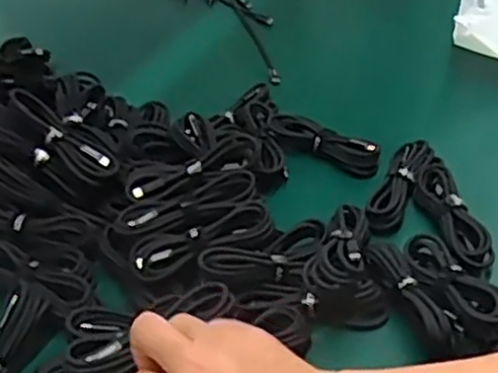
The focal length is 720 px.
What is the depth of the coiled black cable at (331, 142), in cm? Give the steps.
Opposite edges: (267, 125), (378, 165)
Actual size ≈ 10.8 cm
Size in the image = sqrt((378 - 267)^2 + (165 - 125)^2) = 118 px
Depth = focal length * actual size / size in the image = 720 * 10.8 / 118 = 65.9 cm
